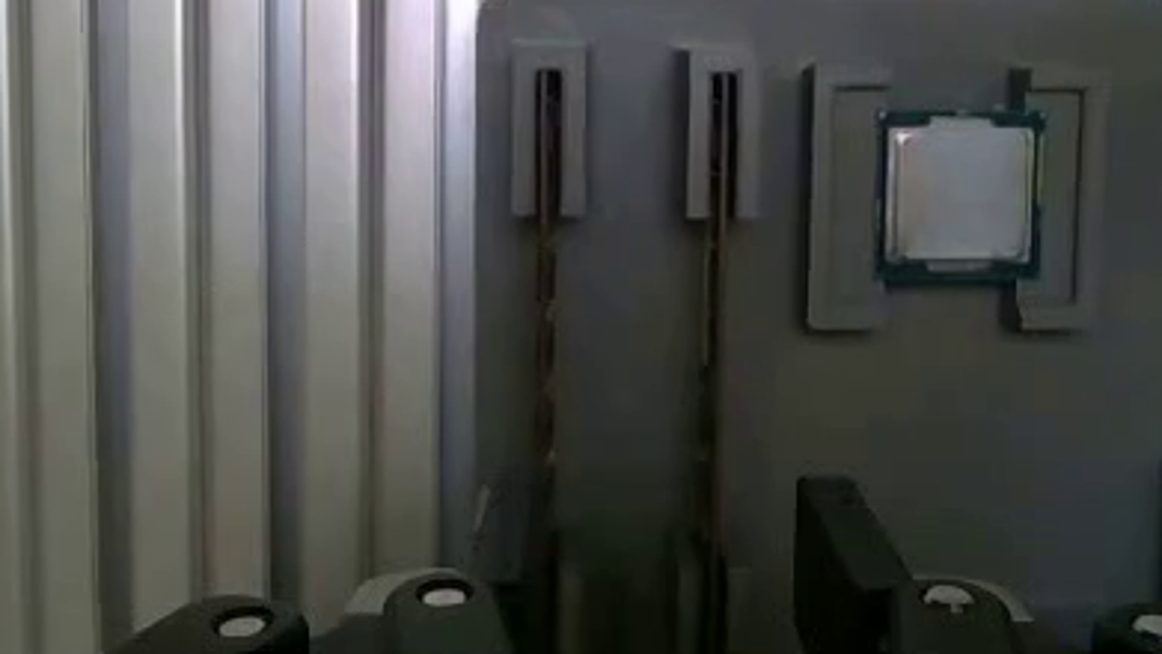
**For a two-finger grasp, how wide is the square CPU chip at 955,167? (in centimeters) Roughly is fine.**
about 3 cm

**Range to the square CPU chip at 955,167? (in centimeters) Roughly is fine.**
about 25 cm

